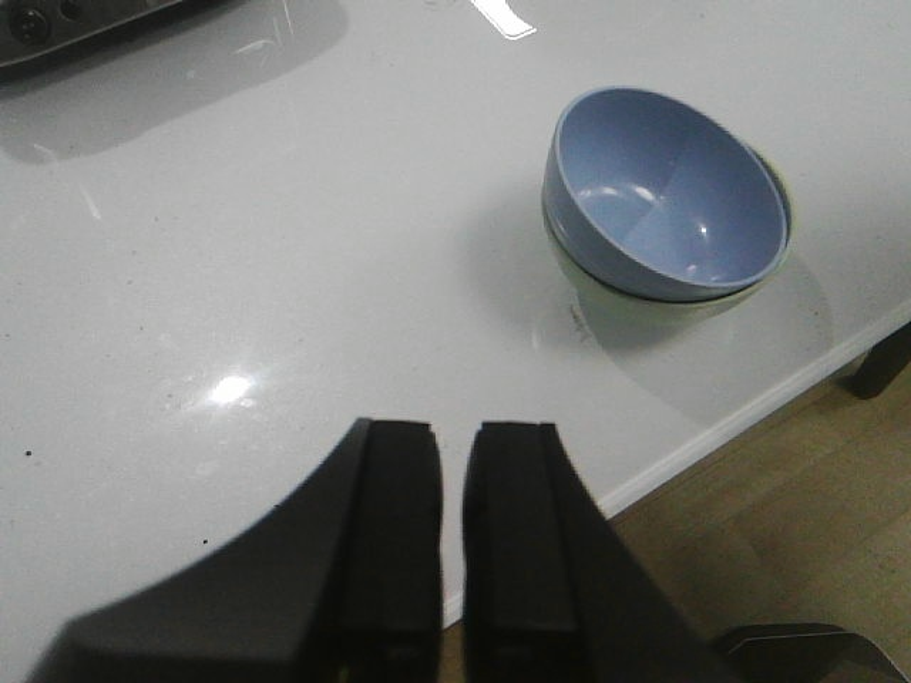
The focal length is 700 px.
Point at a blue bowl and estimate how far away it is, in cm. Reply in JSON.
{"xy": [662, 205], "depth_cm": 42.2}
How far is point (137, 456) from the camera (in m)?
0.380
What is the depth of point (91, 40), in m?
0.538
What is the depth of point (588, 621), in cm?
7.1
